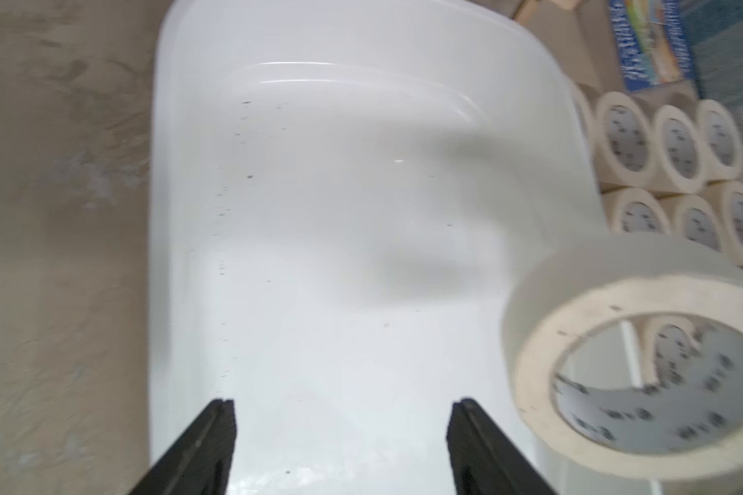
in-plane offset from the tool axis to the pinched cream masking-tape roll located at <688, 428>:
Right: 16 cm and down: 6 cm.
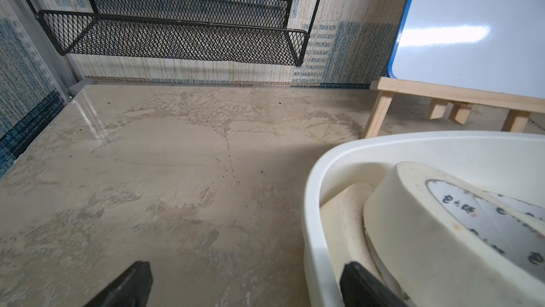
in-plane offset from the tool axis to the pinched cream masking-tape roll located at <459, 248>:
Right: 9 cm and up: 2 cm.
